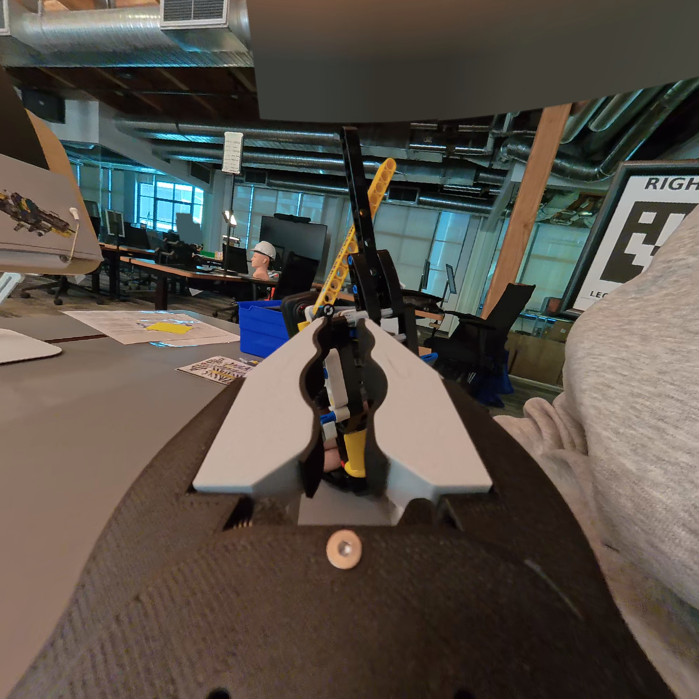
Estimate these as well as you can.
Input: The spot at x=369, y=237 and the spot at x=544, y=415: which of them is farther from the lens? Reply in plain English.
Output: The spot at x=544, y=415.
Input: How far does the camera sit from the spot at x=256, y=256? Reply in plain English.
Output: About 10.0 ft from the camera.
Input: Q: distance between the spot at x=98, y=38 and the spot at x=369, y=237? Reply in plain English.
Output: ~15.4 ft
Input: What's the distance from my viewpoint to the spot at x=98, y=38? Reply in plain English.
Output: The camera is 9.3 ft from the spot at x=98, y=38.
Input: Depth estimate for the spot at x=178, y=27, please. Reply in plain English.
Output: The depth is 7.8 ft.
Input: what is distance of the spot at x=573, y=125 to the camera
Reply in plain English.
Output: Around 8.1 ft.
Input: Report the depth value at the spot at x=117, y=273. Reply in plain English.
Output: I'd say 13.5 ft.
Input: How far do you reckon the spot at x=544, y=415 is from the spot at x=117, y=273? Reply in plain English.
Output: That's roughly 17.3 ft.
